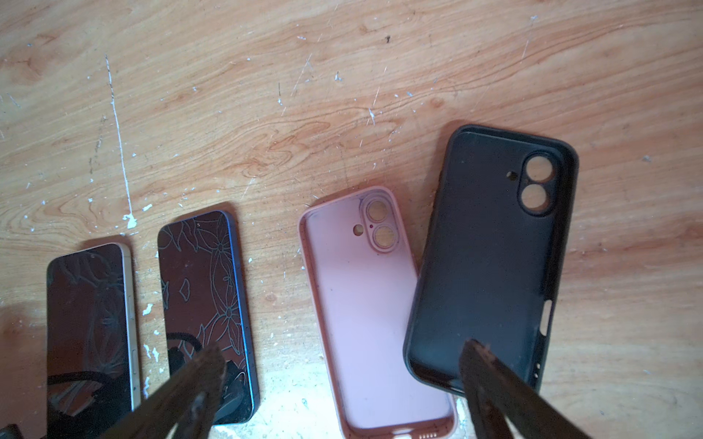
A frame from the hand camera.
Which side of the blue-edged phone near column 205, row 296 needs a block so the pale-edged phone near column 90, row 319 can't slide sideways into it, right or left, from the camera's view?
left
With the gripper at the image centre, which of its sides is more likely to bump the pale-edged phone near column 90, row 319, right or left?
left
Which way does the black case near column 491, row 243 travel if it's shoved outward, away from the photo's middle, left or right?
right
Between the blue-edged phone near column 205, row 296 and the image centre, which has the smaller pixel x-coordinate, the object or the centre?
the object
